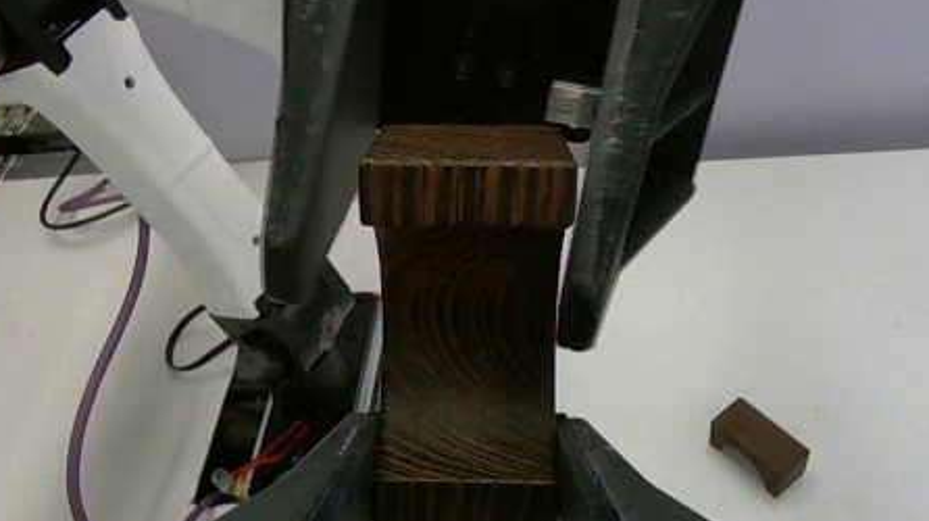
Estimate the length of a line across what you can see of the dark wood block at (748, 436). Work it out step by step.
Actual size ≈ 6.3 cm
Opposite edges: (721, 413), (797, 478)
Size in the image = √((797 − 721)² + (478 − 413)²) = 100 px
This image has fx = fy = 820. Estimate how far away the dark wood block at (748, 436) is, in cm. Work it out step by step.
Distance from the camera = focal length × actual size ÷ size in the image = 820 × 6.3 ÷ 100 = 51.7 cm
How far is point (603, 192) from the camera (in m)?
0.13
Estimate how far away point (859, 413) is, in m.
0.57
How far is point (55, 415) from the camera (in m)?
0.71
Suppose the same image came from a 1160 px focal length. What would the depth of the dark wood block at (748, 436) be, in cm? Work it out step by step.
Distance from the camera = focal length × actual size ÷ size in the image = 1160 × 6.3 ÷ 100 = 73.1 cm
